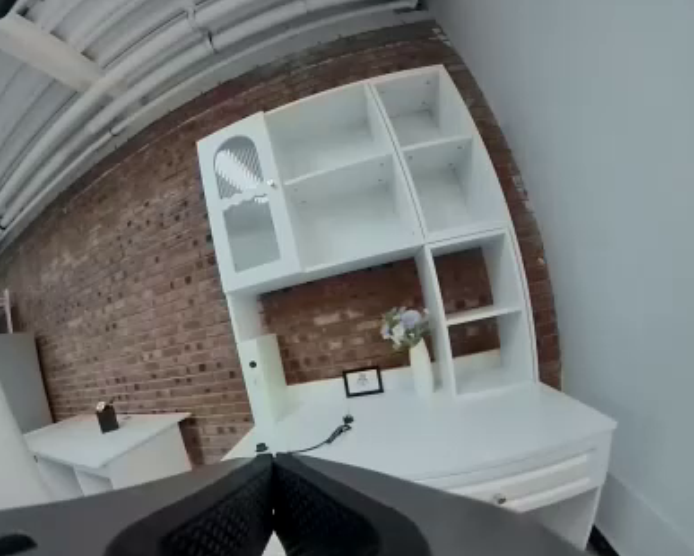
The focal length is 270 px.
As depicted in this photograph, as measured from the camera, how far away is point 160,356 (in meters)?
1.269

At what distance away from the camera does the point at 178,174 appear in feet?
4.491

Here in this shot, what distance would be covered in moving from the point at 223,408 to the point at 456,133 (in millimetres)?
1672

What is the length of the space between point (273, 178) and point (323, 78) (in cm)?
84.3

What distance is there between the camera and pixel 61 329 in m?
1.353

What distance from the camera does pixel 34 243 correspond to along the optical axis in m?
1.468

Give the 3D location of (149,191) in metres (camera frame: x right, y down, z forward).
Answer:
(-1.168, -0.589, 1.377)

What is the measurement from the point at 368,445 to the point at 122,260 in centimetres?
172.6

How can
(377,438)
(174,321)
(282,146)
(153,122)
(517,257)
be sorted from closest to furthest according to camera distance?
(377,438) < (517,257) < (282,146) < (174,321) < (153,122)

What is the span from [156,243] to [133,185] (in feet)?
1.605

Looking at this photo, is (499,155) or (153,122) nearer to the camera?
(499,155)

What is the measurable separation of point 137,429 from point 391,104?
1987 millimetres

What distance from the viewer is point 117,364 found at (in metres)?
1.285

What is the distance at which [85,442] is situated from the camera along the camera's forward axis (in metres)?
0.774

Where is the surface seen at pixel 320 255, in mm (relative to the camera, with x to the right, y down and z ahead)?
(-114, -98, 1187)

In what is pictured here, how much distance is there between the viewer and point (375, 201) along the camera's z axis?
1195 mm

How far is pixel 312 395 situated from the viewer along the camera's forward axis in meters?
1.115

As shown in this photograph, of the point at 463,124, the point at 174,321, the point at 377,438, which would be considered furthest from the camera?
the point at 174,321

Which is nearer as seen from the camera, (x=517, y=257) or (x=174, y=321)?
(x=517, y=257)

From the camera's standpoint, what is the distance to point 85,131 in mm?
1150

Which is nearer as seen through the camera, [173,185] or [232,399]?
[232,399]

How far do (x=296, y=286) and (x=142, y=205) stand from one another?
113.4cm

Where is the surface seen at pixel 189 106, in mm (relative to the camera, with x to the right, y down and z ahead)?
(-913, -1130, 1418)
